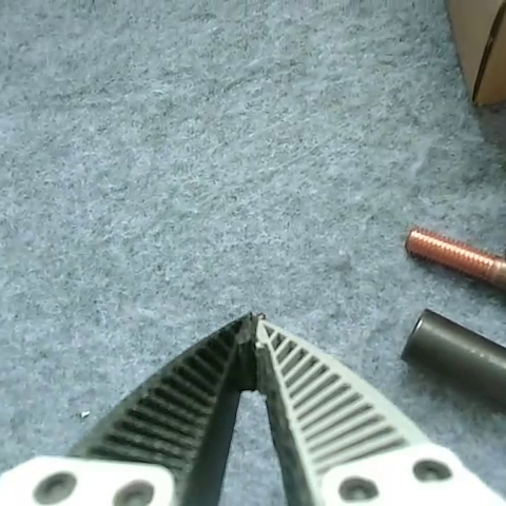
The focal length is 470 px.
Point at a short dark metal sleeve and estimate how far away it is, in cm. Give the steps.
Pixel: (467, 358)
Endpoints: (457, 385), (482, 336)
Span in the image = √((482 - 457)² + (385 - 336)²) = 55 px
Real span ≈ 1.6 cm
Depth = focal length × real span / span in the image = 470 × 1.6 / 55 = 13.7 cm
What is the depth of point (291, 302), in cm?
16.9
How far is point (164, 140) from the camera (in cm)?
19.7
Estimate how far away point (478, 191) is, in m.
0.164
